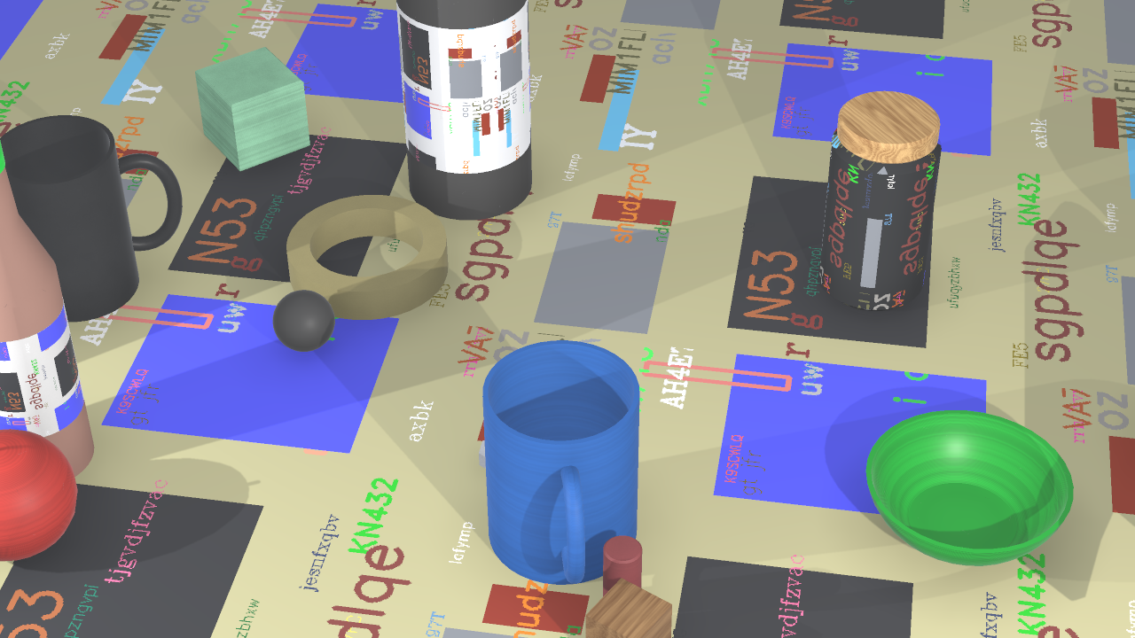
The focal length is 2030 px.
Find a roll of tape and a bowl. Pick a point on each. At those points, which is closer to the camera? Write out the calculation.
Roll of tape: pixel (369, 222), depth ≈ 140.0 cm
Bowl: pixel (968, 486), depth ≈ 120.6 cm
Depths: 120.6 < 140.0
Answer: bowl
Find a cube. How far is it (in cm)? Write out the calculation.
Pixel: (253, 108)
Edge pixels: (235, 56), (271, 159)
Apparent size = √((271 − 235)² + (159 − 56)²) = 109 px
Physical size ≈ 7.9 cm
Distance from the camera = focal length × physical size / apparent size = 2030 × 7.9 / 109 = 147.1 cm
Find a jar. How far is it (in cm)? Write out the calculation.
Pixel: (880, 200)
Edge pixels: (868, 310), (892, 91)
Apparent size = √((892 − 868)² + (310 − 91)²) = 220 px
Physical size ≈ 14.5 cm
Distance from the camera = focal length × physical size / apparent size = 2030 × 14.5 / 220 = 133.8 cm
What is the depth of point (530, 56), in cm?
158.5
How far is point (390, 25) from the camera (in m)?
1.622
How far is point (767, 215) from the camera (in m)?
1.422
